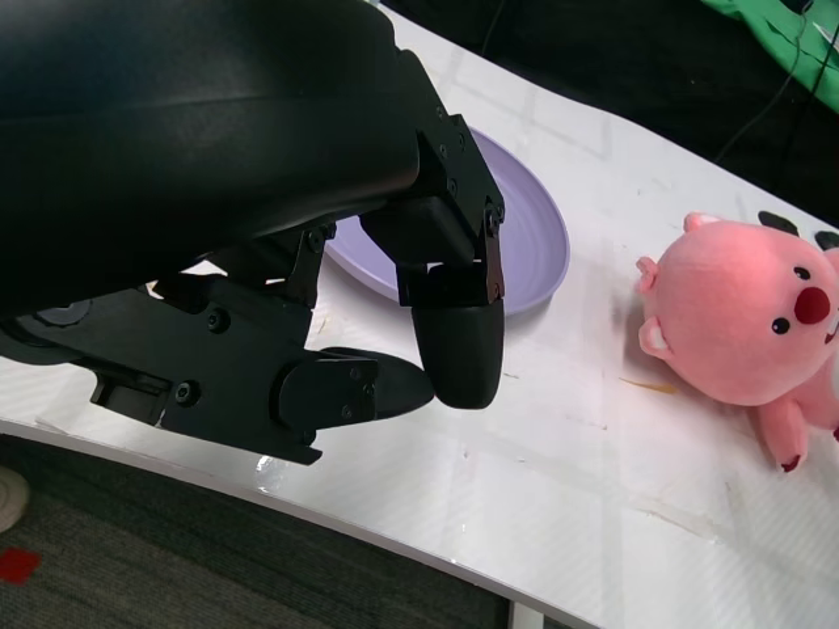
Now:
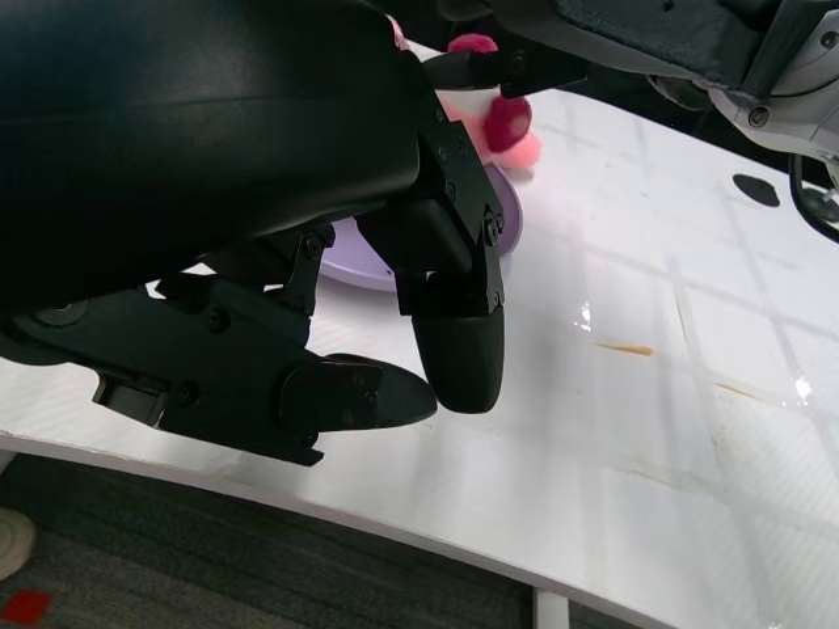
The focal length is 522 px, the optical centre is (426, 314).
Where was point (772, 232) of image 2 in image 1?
hidden
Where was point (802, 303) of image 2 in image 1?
hidden
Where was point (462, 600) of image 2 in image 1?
[441, 595]
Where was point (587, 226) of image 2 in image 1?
[619, 255]
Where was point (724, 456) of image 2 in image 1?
[736, 502]
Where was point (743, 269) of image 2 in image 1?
hidden
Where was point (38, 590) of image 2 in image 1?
[28, 549]
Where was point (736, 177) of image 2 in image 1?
[761, 213]
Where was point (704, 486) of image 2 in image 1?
[716, 532]
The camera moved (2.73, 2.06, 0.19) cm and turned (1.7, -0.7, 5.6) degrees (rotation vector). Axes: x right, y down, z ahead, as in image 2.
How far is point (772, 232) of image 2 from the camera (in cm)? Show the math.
Match in image 1: hidden, so can't triangulate
Depth ≈ 54.1 cm
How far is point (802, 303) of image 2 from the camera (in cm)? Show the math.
Match in image 1: hidden, so can't triangulate
Depth ≈ 46.8 cm
